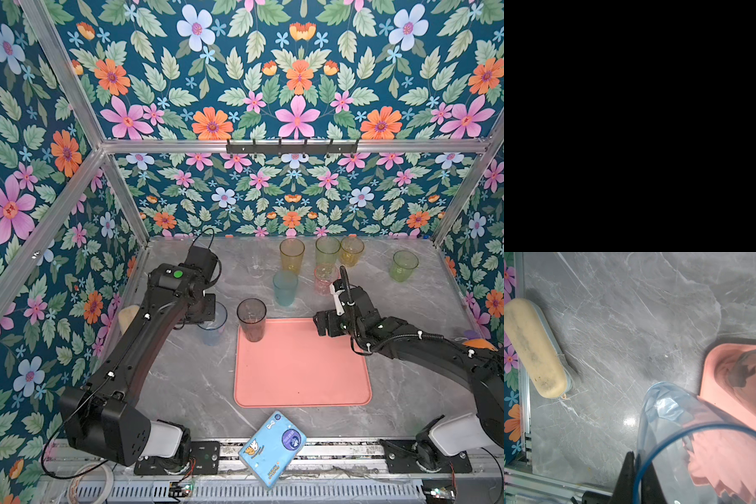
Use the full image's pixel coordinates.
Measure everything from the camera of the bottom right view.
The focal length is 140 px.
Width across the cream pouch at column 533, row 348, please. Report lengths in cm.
7.3 centimeters

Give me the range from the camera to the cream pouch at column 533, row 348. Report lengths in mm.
254 millimeters

